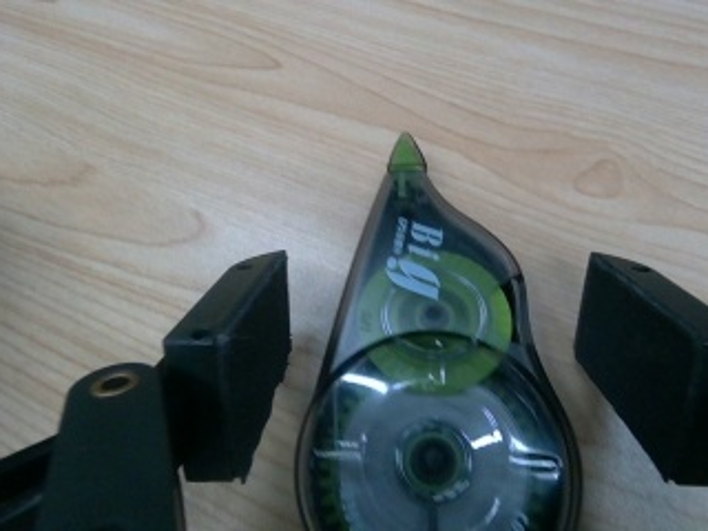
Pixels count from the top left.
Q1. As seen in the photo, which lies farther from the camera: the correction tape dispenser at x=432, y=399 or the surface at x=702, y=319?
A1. the correction tape dispenser at x=432, y=399

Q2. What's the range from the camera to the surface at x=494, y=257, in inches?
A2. 4.0 in

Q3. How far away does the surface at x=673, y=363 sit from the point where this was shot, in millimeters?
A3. 65 mm

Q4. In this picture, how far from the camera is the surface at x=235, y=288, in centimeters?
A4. 7.9 cm

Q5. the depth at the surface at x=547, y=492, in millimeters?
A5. 78 mm

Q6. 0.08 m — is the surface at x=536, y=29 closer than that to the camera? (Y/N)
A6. N

